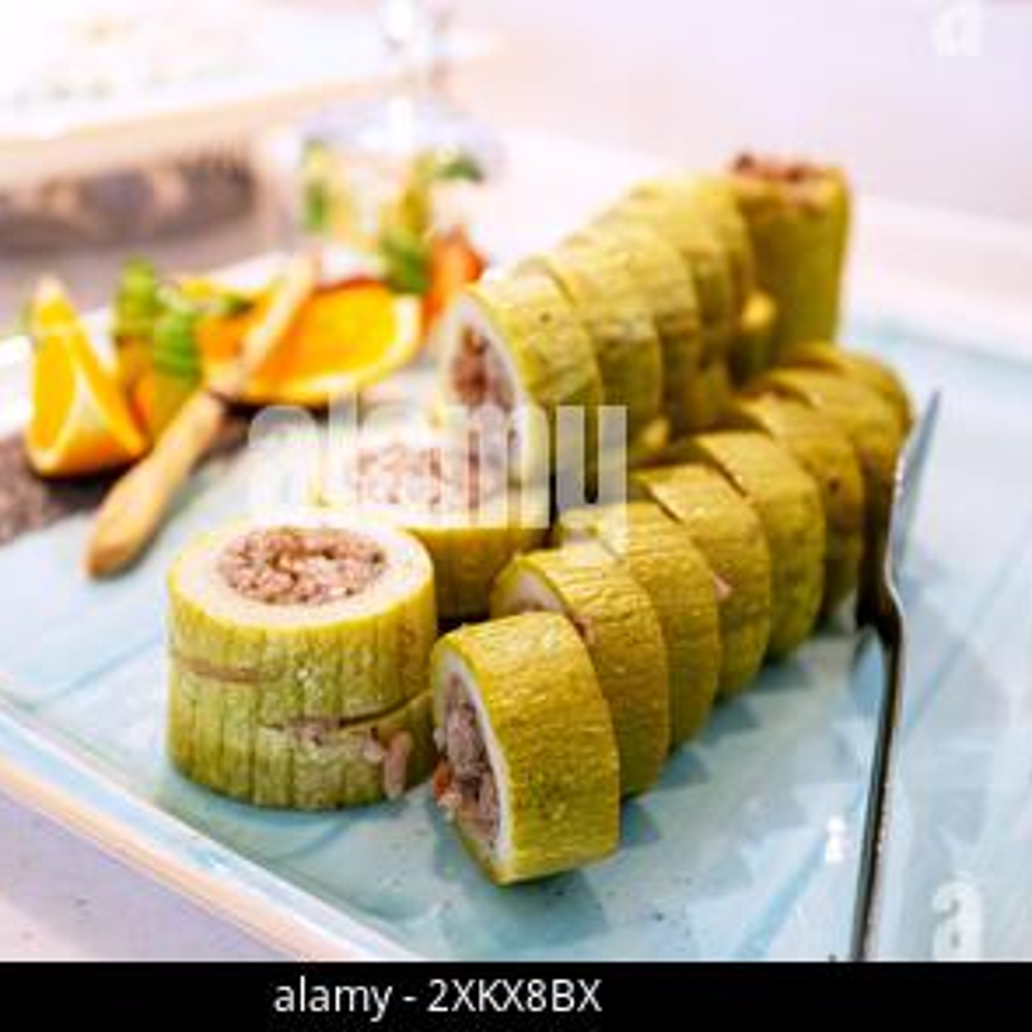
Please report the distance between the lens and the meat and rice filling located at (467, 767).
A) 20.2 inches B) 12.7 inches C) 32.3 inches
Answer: A) 20.2 inches
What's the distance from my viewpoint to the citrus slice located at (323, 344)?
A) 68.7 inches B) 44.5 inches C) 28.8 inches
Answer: C) 28.8 inches
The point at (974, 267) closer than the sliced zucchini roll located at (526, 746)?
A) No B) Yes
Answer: A) No
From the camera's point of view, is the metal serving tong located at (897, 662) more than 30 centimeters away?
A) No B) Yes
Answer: B) Yes
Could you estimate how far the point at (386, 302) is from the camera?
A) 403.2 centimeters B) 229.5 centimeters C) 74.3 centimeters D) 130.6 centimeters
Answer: C) 74.3 centimeters
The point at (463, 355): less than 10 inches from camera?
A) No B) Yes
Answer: A) No
